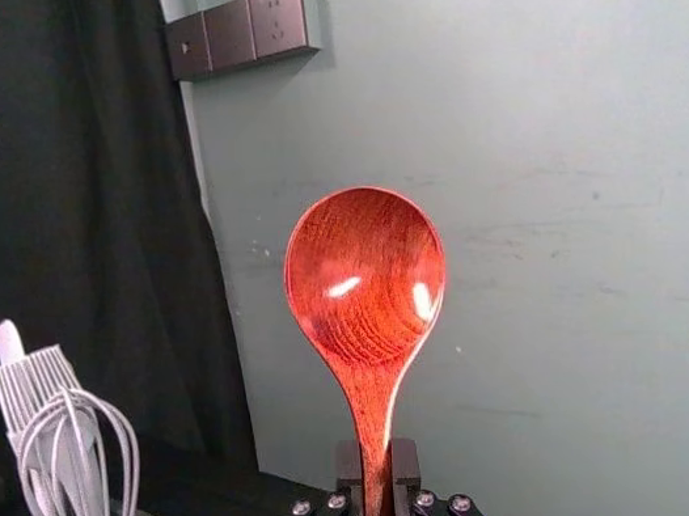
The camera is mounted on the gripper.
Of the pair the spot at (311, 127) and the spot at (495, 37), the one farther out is the spot at (311, 127).
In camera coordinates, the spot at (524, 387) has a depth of 27.4 inches.
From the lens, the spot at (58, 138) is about 29.2 inches away.
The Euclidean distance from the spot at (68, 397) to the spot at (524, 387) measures 24.0 inches.
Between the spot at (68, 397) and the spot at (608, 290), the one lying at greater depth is the spot at (608, 290).
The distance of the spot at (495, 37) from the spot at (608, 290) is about 13.0 inches.
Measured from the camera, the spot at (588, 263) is 24.4 inches away.
